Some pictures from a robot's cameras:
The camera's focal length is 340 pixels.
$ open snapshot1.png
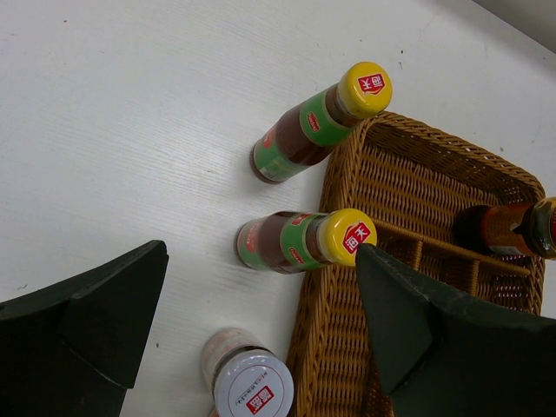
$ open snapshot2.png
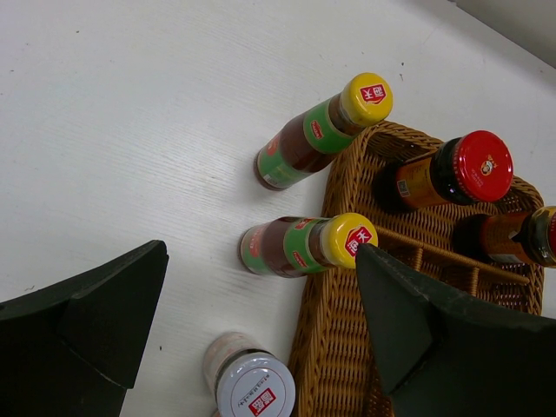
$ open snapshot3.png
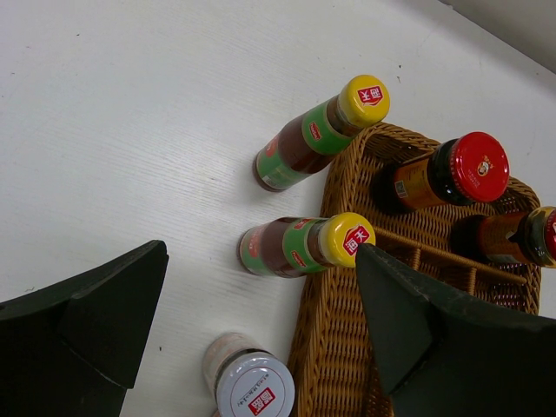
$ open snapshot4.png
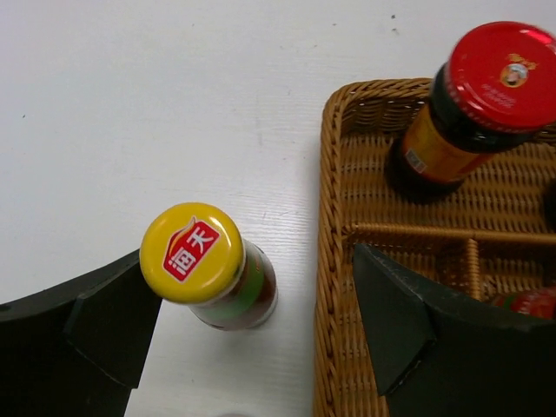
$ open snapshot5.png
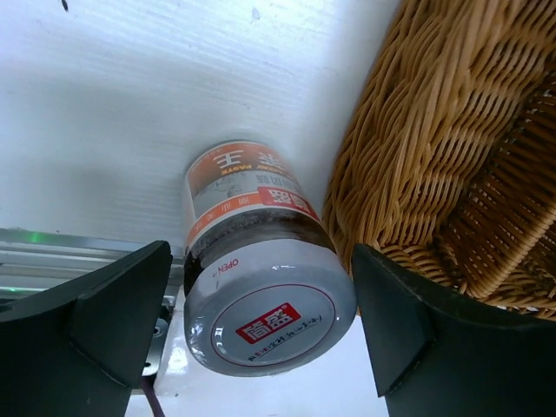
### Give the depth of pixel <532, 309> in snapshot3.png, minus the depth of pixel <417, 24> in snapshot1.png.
-65 mm.

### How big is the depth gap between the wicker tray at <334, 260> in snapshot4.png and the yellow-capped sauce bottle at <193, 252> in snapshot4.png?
128 mm.

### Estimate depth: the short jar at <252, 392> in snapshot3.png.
262 mm.

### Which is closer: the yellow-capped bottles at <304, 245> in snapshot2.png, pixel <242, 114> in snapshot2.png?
The yellow-capped bottles at <304, 245> in snapshot2.png.

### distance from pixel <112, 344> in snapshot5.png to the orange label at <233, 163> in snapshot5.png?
87 mm.

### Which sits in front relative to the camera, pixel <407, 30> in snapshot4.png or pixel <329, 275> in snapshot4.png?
Pixel <329, 275> in snapshot4.png.

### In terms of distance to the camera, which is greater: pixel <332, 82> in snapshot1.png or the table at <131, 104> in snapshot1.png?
Pixel <332, 82> in snapshot1.png.

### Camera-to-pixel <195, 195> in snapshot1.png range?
354 mm.

